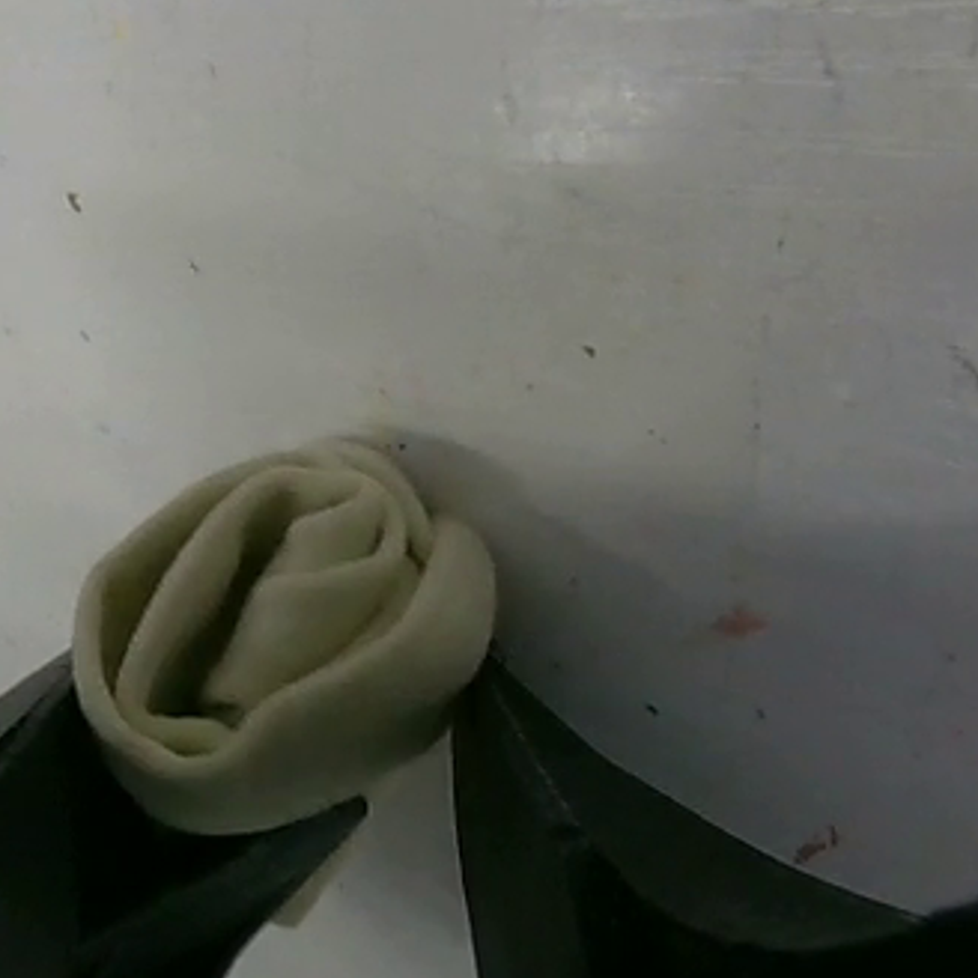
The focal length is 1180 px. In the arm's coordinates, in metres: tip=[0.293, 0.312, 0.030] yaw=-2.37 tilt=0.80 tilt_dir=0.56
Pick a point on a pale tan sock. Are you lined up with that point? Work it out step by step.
Pale tan sock: pixel (284, 624)
Spot straight below the gripper: (375, 607)
Error right in the image ≈ 0.010 m, after correcting for the viewing angle (in raw pixels, the point is left of the landing spot)
Error up in the image ≈ 0.022 m
Image right, in the arm's axes = (cos(yaw), sin(yaw)) = (cos(-2.37), sin(-2.37)) = (-0.717, -0.697)
Image up, in the arm's axes = (-sin(yaw), cos(yaw)) = (0.697, -0.717)
Move = error right × image right + error up × image up = 0.010 × (-0.717, -0.697) + 0.022 × (0.697, -0.717) = (0.008, -0.023) m
New position = tip + move = (0.293, 0.312) + (0.008, -0.023) = (0.301, 0.289) m
Length of the move = √(0.008² + (-0.023)²) = 0.024 m
Lined up (within 0.02 m)? 0.024 ≥ 0.02, so no
